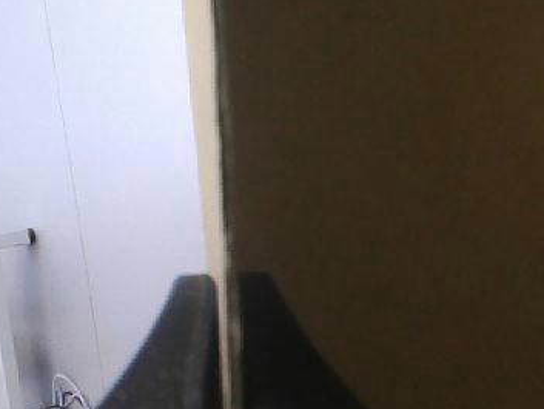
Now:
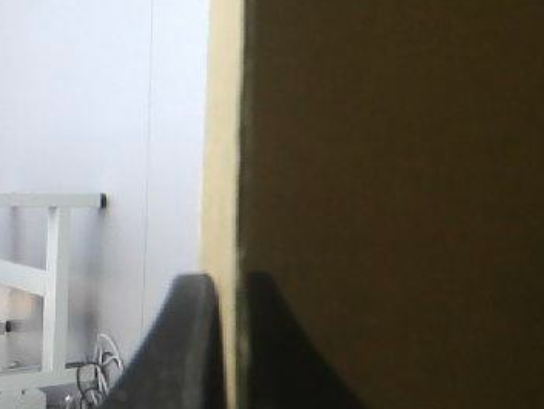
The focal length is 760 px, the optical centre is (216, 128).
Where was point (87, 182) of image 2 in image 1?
[11, 222]
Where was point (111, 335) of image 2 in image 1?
[68, 374]
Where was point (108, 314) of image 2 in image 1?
[60, 353]
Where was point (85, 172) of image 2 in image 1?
[7, 212]
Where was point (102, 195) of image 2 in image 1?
[30, 230]
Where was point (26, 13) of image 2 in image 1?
out of view
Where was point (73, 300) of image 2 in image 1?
[19, 346]
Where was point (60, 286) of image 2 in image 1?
[3, 334]
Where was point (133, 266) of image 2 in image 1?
[78, 296]
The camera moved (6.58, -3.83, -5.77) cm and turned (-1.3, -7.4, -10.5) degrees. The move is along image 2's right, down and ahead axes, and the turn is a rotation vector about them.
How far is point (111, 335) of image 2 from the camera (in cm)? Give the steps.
In image 1: (68, 374)
Lens distortion: small
Without the rotation = (68, 374) rotated by (1.3, 7.4, 10.5) degrees = (129, 329)
Parallax in x = 129 - 111 = 18 px
Pixels from centre = 129 - 216 = -87 px
Depth = (focal length * move right - pixels from centre * move ahead) / parallax = (760 * 6.58 - (-87) * (-5.77)) / 18 = (5000.8 - 501.99) / 18 = 4498.81 / 18 = 249.9 cm
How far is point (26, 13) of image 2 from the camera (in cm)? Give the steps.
In image 1: out of view, so can't triangulate
Depth: about 332.7 cm
